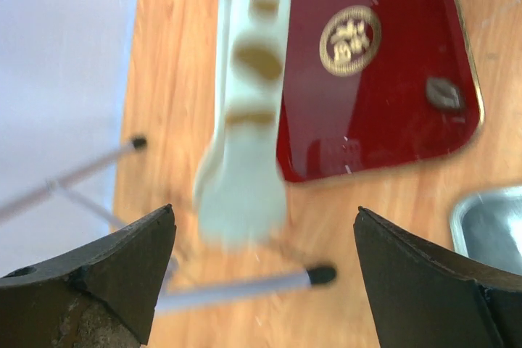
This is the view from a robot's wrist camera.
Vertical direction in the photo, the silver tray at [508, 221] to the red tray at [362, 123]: up.
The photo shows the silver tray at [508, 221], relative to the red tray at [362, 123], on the right.
